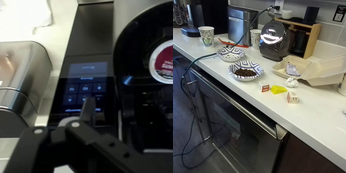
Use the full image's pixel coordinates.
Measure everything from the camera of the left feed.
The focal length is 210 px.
Operator: Identify whichever of point (139, 74) and point (28, 52) lies farther from the camera. Answer in a sentence.
Robot: Of point (139, 74) and point (28, 52), the one with the larger depth is point (28, 52).
Operator: Camera-to-point (126, 29) range? Give it in mm. Tell me briefly.
Robot: The depth of point (126, 29) is 169 mm.
Operator: Could you tell me how far apart point (100, 41) and point (84, 37) really are? Give it in mm. Tell me briefly.
Robot: distance from point (100, 41) to point (84, 37) is roughly 30 mm
Operator: Figure out whether point (23, 74) or point (84, 37) is nearer the camera. Answer in a sentence.
Robot: When point (84, 37) and point (23, 74) are compared by distance to the camera, the closer is point (84, 37).
Operator: In this picture, how far from the camera is point (100, 41)? Give it in mm. Tell me briefly.
Robot: The range from the camera to point (100, 41) is 332 mm.
Operator: dist point (126, 29) to point (23, 74)? Give it in mm. Tell me briefly.
Robot: The distance of point (126, 29) from point (23, 74) is about 367 mm.
Operator: Checking: how far is point (139, 74) from point (28, 52)? Give it in mm. Answer in a sentence.
Robot: A straight line from point (139, 74) to point (28, 52) would be 388 mm long.
